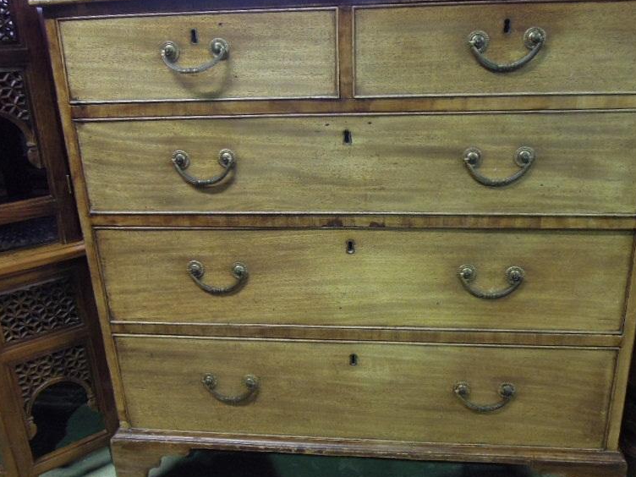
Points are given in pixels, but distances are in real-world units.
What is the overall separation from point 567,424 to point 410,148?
63cm

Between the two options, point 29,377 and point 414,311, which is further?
point 29,377

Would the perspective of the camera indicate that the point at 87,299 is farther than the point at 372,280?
Yes

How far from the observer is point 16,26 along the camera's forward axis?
1.15 m

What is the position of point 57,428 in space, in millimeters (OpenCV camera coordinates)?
(-701, 512, 1525)

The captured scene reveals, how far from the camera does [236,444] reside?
119 cm

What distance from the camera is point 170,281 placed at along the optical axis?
3.64 ft

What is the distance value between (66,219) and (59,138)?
0.56 ft

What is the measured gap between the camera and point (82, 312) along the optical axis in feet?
4.27

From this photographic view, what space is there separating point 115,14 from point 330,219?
0.50m

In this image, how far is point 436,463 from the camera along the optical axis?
1.37 m

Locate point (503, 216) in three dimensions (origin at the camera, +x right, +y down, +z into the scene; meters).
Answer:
(0.32, -0.04, 0.98)

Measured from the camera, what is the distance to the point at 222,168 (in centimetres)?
103

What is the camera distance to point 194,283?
110 centimetres

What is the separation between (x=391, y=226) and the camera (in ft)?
3.32

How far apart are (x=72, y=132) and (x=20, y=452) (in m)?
0.73

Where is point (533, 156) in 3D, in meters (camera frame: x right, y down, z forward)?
(0.36, -0.13, 0.94)

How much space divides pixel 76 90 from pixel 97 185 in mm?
167

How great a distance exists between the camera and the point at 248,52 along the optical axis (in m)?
0.97

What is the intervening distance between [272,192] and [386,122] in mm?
233
